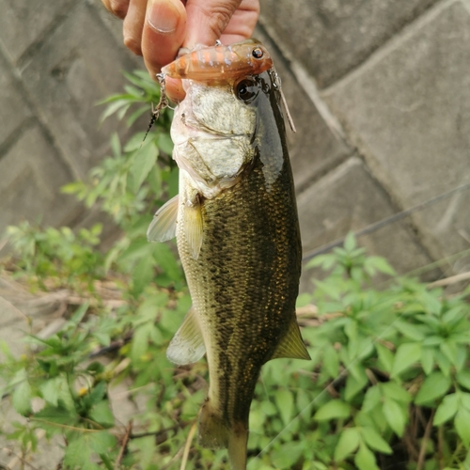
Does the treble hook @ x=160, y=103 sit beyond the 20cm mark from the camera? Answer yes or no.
Yes.
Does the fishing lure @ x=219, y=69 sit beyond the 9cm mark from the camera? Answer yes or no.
Yes.
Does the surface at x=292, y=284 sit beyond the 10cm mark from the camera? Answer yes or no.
Yes.
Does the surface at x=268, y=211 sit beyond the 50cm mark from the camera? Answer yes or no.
No.
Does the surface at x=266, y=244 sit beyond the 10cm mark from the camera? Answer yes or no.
Yes.
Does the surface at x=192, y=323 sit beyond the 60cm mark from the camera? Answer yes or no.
No.
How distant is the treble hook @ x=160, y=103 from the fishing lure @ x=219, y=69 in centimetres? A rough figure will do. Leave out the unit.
4
